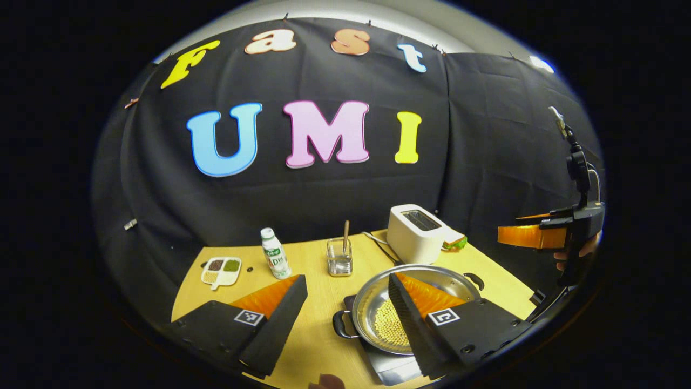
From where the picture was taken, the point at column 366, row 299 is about 12.0 in away.
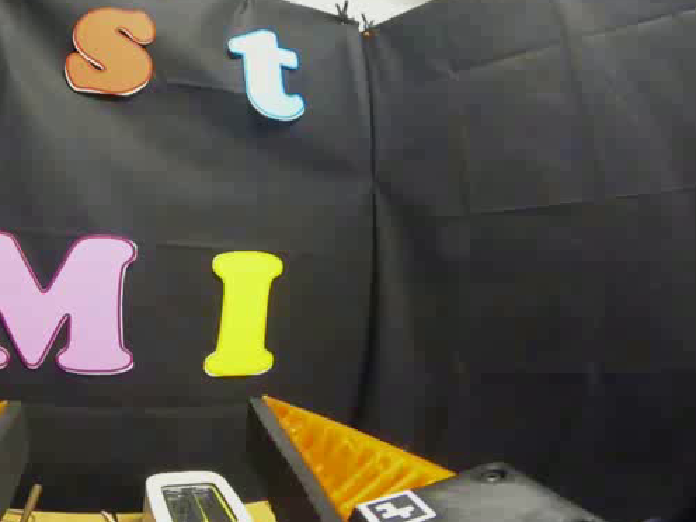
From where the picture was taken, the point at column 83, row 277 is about 29.7 in away.
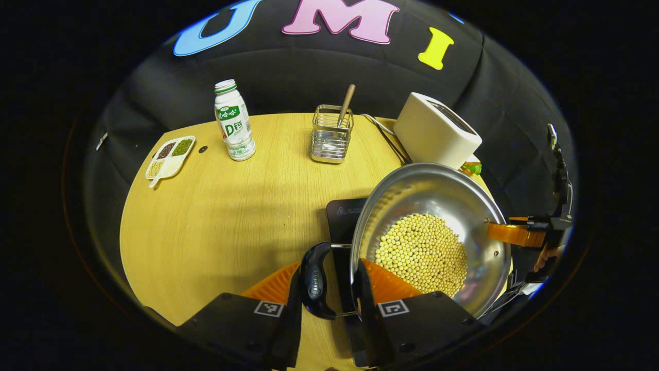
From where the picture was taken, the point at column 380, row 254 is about 7.4 in away.
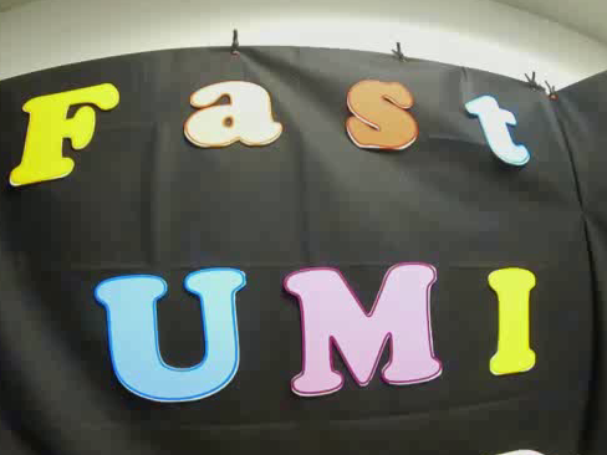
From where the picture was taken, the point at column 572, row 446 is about 33.7 in away.
